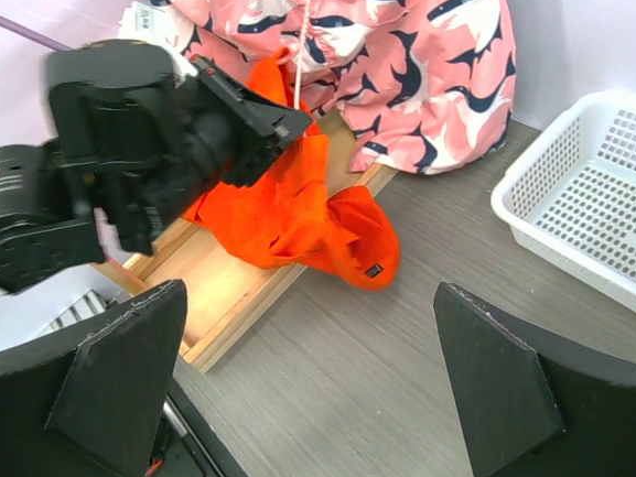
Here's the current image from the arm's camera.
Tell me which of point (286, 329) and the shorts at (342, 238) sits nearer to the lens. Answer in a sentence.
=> Pretty sure it's the shorts at (342, 238).
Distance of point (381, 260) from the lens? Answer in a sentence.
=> It's roughly 61.9 cm from the lens.
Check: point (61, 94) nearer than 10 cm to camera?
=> No.
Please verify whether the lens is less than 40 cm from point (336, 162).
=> No.
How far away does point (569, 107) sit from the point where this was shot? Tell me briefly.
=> 67.0 cm from the camera.
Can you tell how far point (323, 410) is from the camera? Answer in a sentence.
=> The camera is 57.3 cm from point (323, 410).
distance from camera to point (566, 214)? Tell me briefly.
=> 63.4 cm from the camera.
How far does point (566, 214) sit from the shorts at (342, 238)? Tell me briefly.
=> ~35.0 cm
